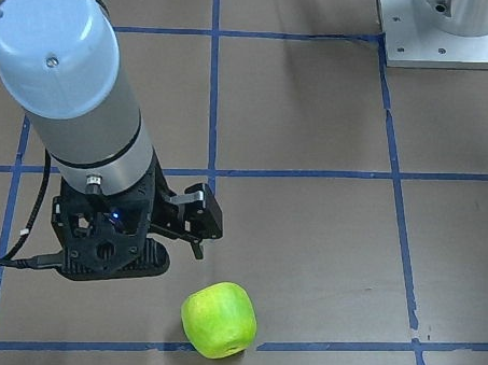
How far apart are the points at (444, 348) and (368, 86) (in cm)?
39.4
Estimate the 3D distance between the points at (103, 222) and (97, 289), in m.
0.32
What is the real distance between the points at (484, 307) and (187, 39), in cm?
56.1
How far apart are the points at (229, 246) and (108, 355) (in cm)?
19.7
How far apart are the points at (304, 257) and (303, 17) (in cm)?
40.2
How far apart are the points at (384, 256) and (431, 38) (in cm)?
36.7
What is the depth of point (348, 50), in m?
1.09
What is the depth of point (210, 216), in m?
0.67
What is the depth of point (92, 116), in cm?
50.3
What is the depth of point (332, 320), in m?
0.87
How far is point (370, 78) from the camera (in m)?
1.07
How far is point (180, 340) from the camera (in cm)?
84.6
